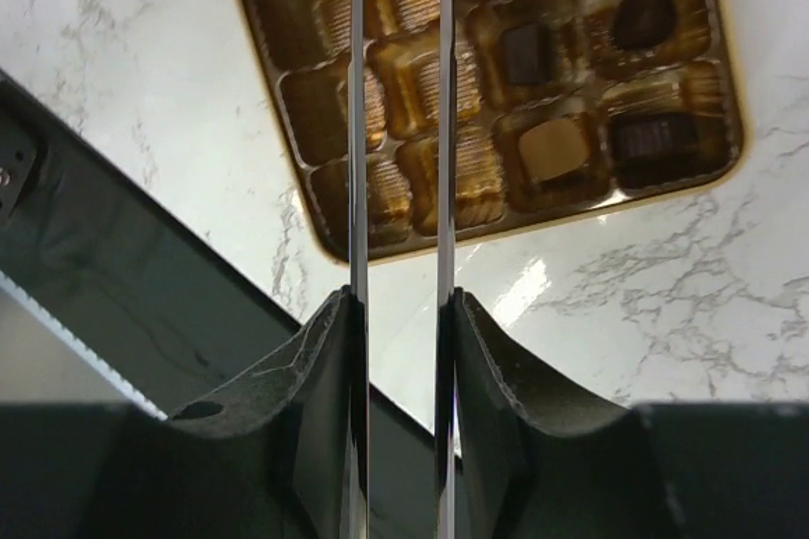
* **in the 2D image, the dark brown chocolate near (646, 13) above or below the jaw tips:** above
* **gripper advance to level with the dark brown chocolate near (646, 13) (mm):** 124
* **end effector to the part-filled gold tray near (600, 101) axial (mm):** 113
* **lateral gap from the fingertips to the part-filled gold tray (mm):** right by 85
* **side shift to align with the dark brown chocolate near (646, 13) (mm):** right by 97
